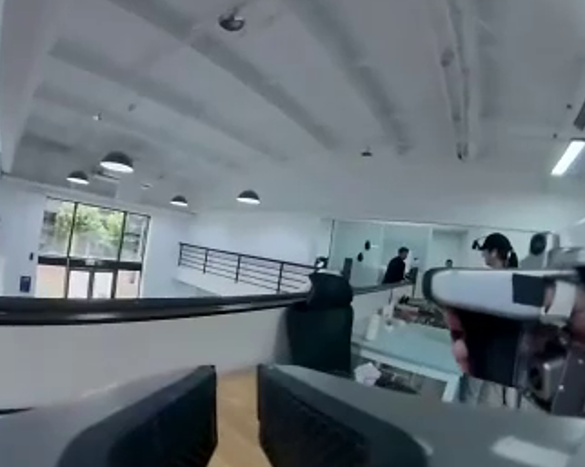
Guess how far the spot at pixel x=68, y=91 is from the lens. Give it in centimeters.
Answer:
352
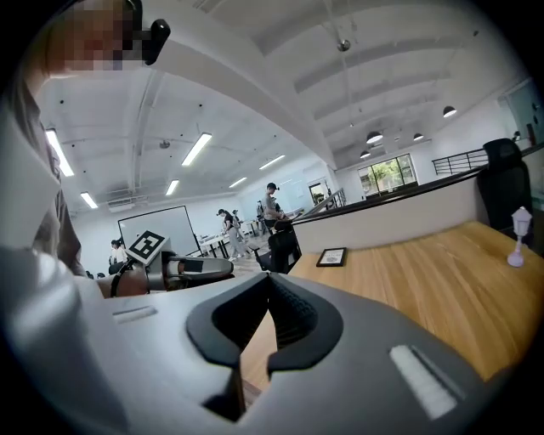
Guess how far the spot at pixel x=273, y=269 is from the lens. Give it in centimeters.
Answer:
157
